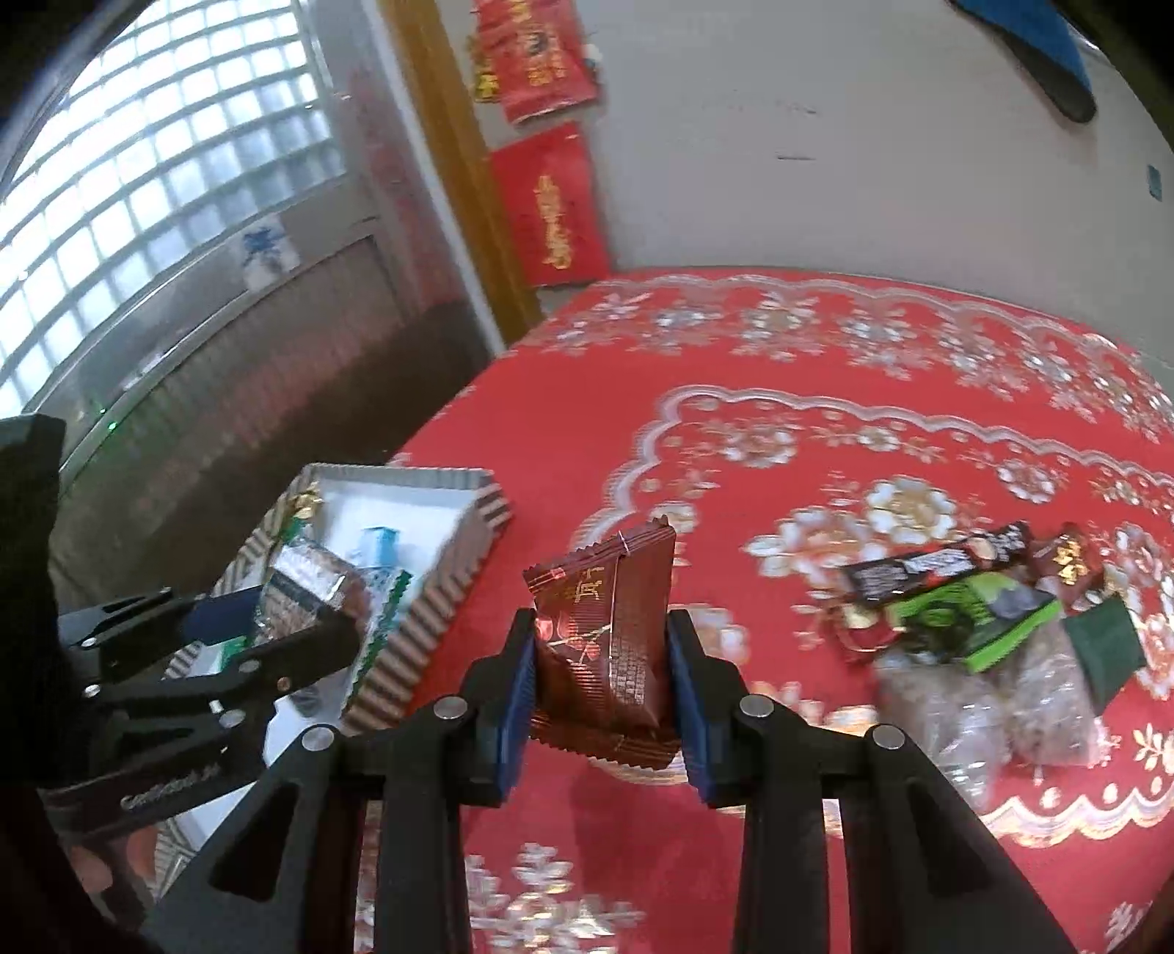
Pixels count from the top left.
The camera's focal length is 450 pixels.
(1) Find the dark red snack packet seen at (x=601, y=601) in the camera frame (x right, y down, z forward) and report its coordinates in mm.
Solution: (1, 24, 109)
